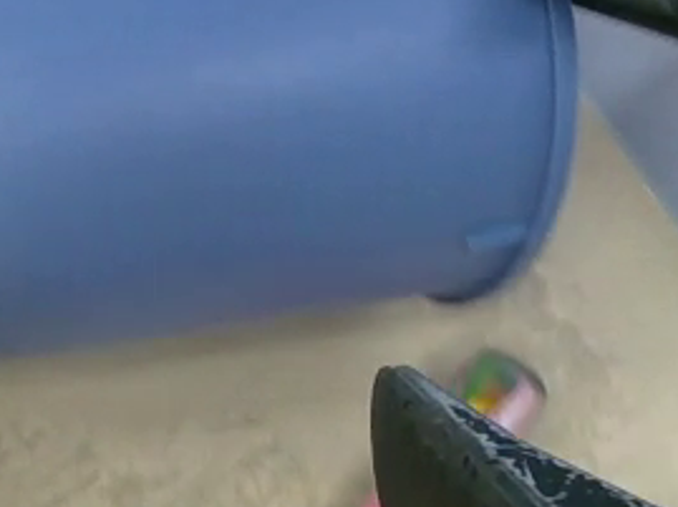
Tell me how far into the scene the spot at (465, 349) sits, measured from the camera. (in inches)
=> 22.0 inches.
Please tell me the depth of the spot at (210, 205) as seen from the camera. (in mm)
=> 336 millimeters.
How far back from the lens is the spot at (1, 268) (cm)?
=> 31.6 centimeters.
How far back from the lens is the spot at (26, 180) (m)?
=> 0.307 meters.
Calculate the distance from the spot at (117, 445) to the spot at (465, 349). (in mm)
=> 200 millimeters.
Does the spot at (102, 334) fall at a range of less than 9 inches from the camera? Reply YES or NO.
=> NO.
